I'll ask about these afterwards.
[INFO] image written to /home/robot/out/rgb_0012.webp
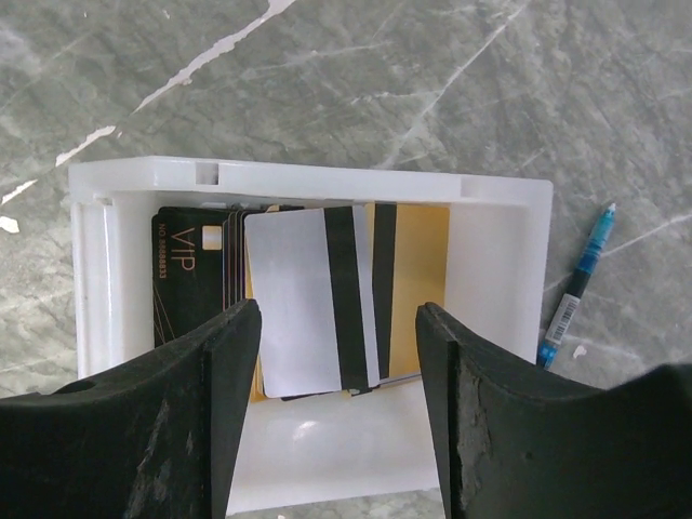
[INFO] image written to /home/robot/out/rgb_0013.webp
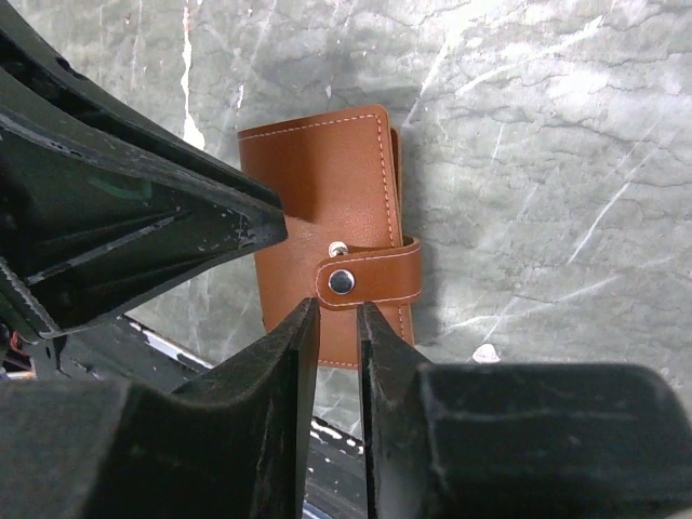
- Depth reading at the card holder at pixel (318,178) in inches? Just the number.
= 6.4
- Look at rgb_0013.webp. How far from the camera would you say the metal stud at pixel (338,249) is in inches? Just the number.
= 6.5
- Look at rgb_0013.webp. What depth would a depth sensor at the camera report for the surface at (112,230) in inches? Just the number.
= 5.1
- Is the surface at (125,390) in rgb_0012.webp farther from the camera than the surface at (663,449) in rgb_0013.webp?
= Yes
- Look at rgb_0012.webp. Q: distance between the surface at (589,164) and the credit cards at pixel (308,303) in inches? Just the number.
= 7.4
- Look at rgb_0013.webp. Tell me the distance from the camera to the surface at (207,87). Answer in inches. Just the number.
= 8.1
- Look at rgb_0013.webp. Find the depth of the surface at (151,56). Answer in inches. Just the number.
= 8.6
